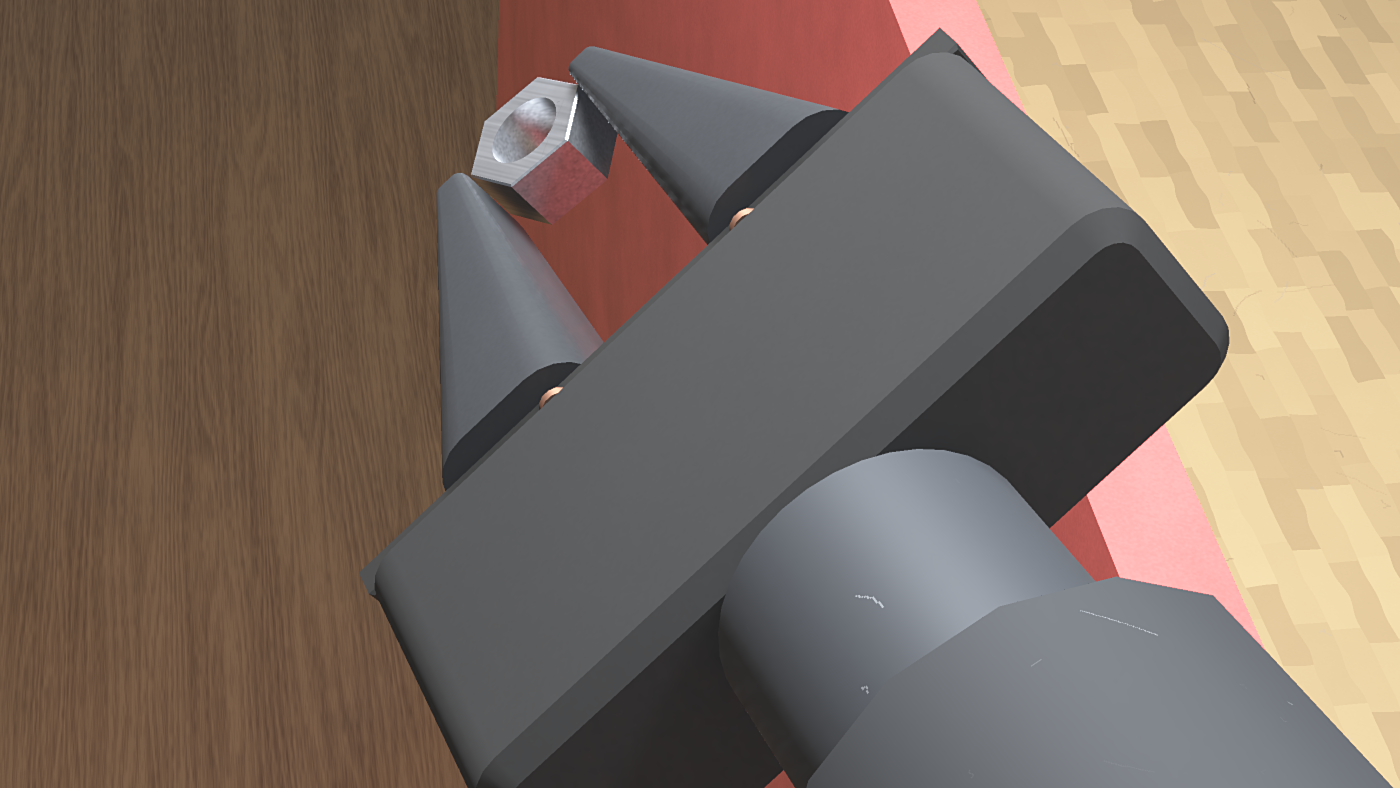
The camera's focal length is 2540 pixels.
From the camera's viewpoint, is point column 525, row 50 closer in than the nut at column 544, row 151? Answer: no
depth from camera for point column 1051, row 431
I need it in millimeters. No need to be exact. Answer in a sentence. Answer: In camera coordinates, point column 1051, row 431 has a depth of 297 mm.
Need the farther of point column 180, row 579 and point column 1287, row 425 from the camera. Answer in a sentence. Answer: Given point column 180, row 579 and point column 1287, row 425, the farther one from the lens is point column 180, row 579.
What distance is point column 839, row 724 from the camera at in millimeters? No need to be exact. Answer in a sentence. Answer: The z-distance from the camera to point column 839, row 724 is 264 mm.
Work out how far point column 772, row 282 is from the camera's viewpoint. I need it in millimeters. No need to be exact. Answer in a sentence. Answer: Point column 772, row 282 is at a depth of 312 mm.
